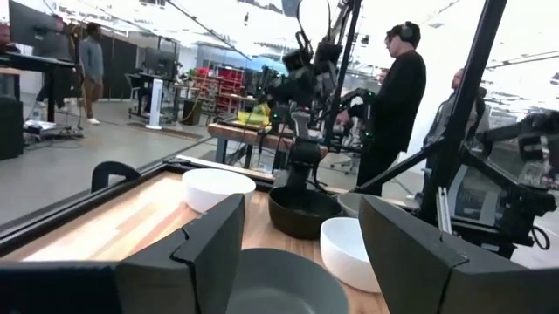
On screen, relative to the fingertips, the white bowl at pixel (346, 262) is lower.
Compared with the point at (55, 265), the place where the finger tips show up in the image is higher.
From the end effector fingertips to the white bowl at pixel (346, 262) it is 35.0 cm.
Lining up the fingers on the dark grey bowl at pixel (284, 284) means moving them 0.7 cm left and 24.7 cm down.
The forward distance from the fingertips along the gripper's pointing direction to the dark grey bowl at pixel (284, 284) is 21.6 cm.
